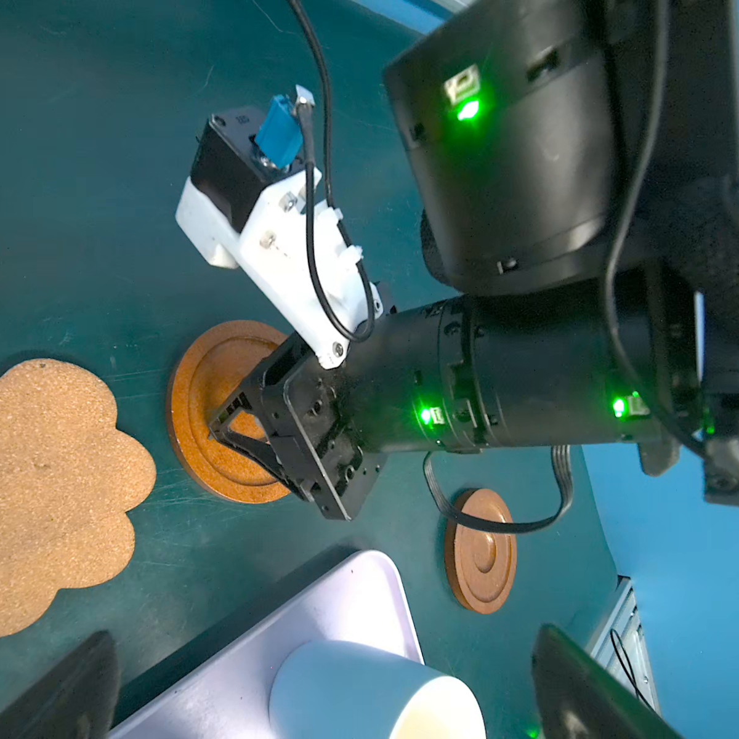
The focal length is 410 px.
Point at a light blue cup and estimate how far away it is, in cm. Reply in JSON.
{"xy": [347, 691], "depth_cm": 21.2}
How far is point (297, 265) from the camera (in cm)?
15.3
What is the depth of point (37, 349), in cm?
20.0
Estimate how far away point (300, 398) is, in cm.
16.8
